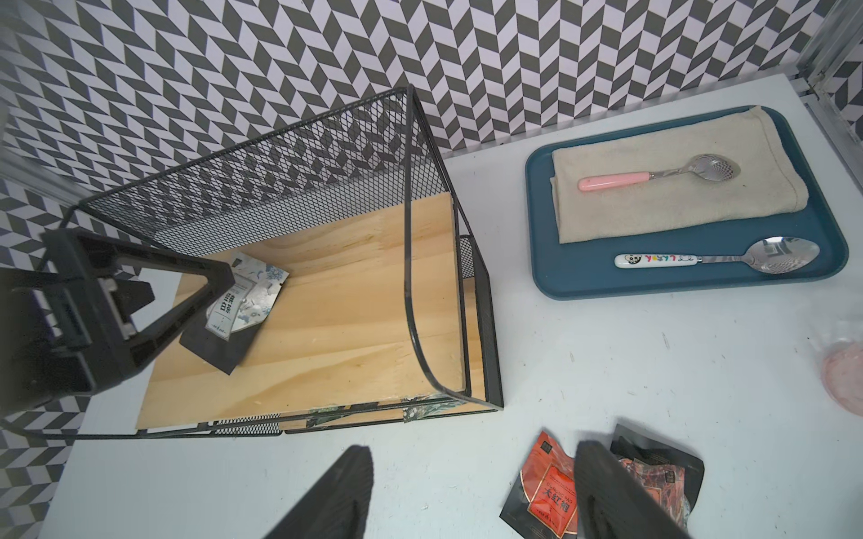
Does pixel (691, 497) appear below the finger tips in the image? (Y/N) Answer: Y
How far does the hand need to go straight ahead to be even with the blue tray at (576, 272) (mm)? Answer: 273 mm
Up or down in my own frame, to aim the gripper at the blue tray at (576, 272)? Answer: down
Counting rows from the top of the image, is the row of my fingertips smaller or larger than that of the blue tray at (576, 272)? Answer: larger
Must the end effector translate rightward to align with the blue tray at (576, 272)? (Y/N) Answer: Y
